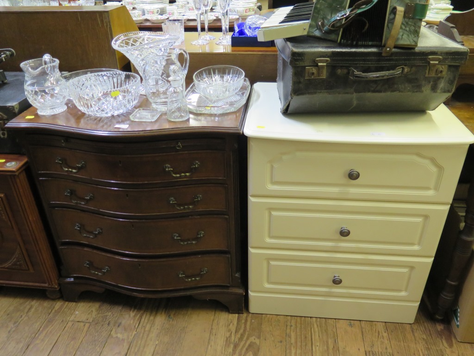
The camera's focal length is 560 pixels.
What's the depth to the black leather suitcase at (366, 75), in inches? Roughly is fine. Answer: 69 inches.
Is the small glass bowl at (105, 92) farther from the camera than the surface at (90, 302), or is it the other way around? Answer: The surface at (90, 302).
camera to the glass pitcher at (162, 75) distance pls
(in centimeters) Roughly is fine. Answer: 200 centimeters.
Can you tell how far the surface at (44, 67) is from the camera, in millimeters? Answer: 2023 millimeters.
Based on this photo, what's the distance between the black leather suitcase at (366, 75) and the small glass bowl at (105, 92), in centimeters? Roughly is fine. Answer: 86 centimeters.
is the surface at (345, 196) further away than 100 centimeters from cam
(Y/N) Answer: Y.
